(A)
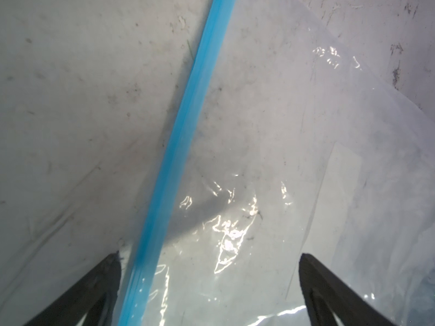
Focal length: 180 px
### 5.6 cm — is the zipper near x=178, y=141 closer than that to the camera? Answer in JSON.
{"answer": false}

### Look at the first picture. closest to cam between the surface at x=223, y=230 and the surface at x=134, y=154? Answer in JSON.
{"answer": "surface at x=134, y=154"}

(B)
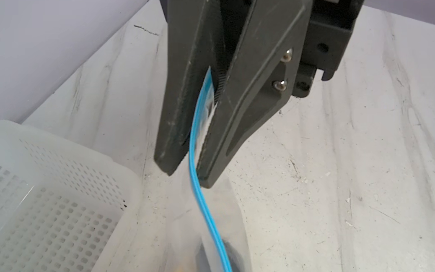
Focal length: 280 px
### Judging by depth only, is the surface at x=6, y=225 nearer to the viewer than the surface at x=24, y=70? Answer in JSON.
{"answer": true}

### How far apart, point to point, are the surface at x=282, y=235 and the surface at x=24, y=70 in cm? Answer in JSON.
{"answer_cm": 53.0}

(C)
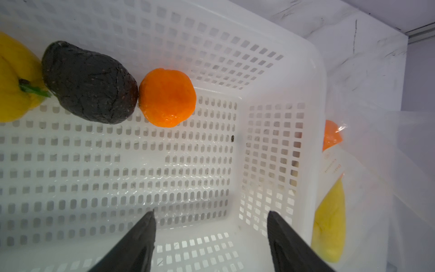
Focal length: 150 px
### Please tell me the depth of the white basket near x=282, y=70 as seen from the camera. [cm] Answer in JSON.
{"answer_cm": 17.2}

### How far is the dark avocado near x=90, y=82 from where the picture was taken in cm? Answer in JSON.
{"answer_cm": 12.0}

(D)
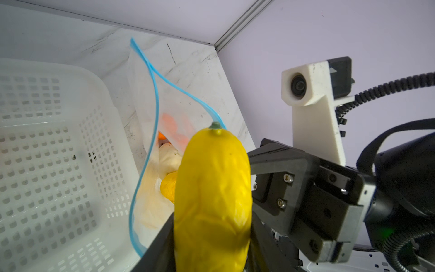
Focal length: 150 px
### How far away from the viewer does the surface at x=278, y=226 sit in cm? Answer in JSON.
{"answer_cm": 13.1}

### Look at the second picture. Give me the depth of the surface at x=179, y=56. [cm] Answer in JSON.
{"answer_cm": 12.0}

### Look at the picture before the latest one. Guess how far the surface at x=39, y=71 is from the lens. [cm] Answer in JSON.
{"answer_cm": 12.4}

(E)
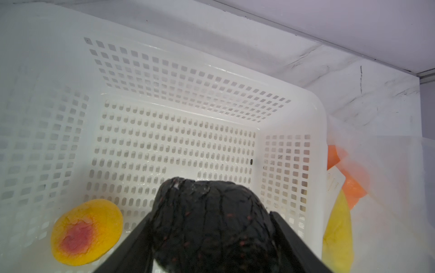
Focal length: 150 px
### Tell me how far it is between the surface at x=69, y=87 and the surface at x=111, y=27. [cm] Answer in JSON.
{"answer_cm": 10.1}

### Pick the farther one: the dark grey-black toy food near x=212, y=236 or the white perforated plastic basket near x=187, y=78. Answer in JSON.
{"answer": "white perforated plastic basket"}

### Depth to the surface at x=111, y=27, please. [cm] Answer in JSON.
{"answer_cm": 15.0}

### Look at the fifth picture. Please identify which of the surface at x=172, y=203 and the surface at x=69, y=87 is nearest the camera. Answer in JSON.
{"answer": "surface at x=172, y=203"}

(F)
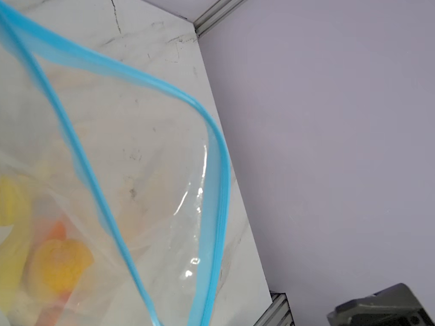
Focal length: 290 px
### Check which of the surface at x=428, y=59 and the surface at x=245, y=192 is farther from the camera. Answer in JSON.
{"answer": "surface at x=245, y=192"}

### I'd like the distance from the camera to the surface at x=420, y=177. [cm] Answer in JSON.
{"answer_cm": 63.3}

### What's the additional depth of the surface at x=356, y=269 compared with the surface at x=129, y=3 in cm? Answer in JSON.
{"answer_cm": 9.7}

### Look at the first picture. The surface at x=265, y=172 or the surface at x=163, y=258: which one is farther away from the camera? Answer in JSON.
{"answer": "surface at x=265, y=172"}

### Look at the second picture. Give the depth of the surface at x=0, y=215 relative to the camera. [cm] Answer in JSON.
{"answer_cm": 43.5}

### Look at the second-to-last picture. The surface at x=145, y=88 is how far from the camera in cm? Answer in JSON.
{"answer_cm": 21.8}

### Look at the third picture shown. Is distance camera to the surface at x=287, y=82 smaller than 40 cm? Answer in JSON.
{"answer": true}

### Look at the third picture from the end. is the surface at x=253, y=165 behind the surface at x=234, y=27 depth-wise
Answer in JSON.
{"answer": false}

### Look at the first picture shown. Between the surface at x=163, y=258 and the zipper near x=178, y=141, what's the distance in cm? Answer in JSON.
{"answer_cm": 6.5}

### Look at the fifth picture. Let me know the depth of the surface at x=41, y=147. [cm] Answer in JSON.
{"answer_cm": 16.8}

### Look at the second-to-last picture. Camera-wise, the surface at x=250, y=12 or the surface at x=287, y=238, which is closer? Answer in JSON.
{"answer": "surface at x=287, y=238"}

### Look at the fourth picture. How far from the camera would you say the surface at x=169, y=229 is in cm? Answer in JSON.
{"answer_cm": 7.7}

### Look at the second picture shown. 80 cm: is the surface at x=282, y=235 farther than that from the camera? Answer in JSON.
{"answer": false}

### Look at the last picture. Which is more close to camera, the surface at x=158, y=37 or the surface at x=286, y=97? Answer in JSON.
{"answer": "surface at x=158, y=37"}

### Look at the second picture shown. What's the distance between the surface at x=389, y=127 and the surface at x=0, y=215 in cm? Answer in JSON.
{"answer_cm": 61.8}

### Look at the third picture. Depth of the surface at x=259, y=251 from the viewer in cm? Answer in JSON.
{"answer_cm": 19.9}

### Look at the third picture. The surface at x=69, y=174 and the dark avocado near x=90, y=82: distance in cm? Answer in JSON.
{"answer_cm": 10.8}

